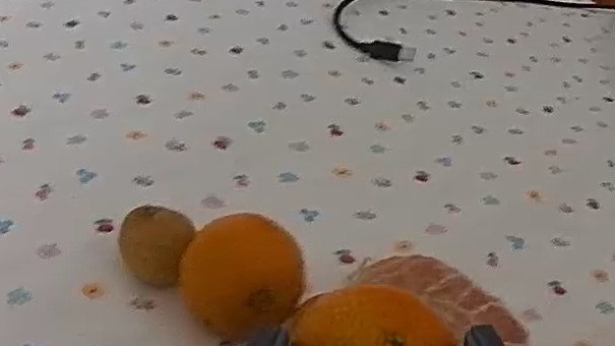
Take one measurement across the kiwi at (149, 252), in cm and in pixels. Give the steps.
True size: about 2.6 cm
Endpoints: (138, 282), (166, 208)
Size in the image = sqrt((166 - 138)^2 + (282 - 208)^2) = 79 px
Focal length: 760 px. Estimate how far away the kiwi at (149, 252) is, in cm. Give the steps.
Depth = focal length * true size / size in the image = 760 * 2.6 / 79 = 25.0 cm
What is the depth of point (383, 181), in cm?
33.1
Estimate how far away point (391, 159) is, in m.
0.348
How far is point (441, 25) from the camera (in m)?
0.493
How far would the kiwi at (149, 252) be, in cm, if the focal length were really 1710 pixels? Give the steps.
Depth = focal length * true size / size in the image = 1710 * 2.6 / 79 = 56.3 cm
